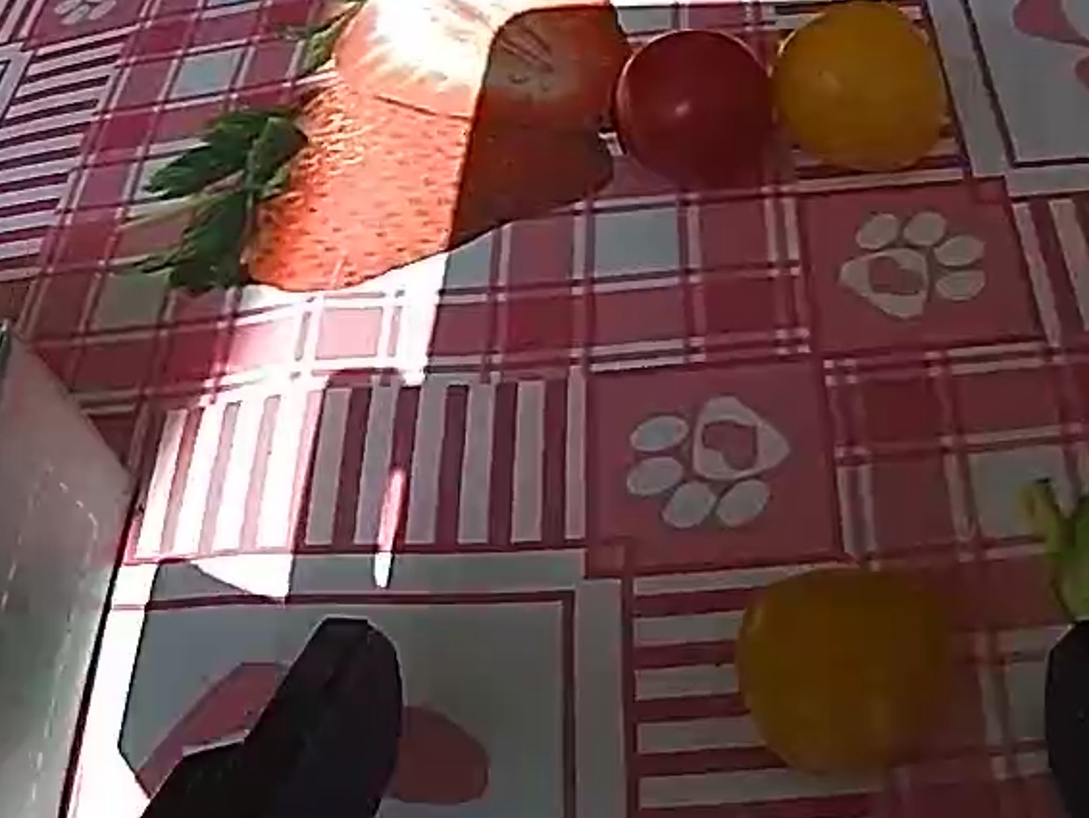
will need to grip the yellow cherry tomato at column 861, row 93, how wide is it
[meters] 0.023 m
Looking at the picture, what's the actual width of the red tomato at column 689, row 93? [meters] 0.021 m
